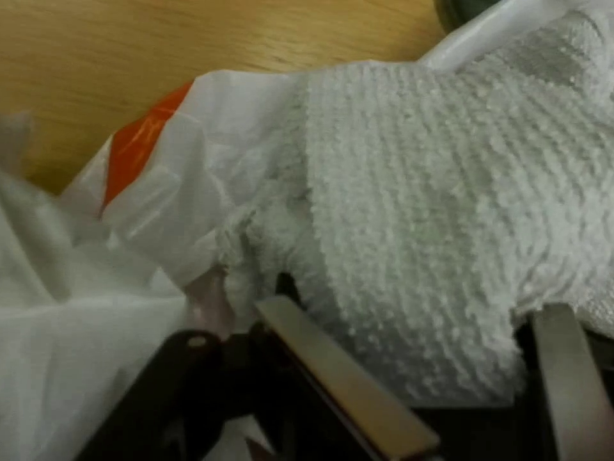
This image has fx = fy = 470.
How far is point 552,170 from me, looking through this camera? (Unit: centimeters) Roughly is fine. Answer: Approximately 12 centimeters.
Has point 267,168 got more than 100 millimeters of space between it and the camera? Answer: Yes.
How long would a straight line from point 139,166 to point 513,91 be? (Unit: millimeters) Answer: It's about 123 millimeters.
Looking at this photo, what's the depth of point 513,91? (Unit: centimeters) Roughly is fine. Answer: I'd say 14 centimeters.
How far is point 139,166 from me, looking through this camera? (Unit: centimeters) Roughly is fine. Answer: Depth: 16 centimeters.
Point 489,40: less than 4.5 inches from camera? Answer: No.
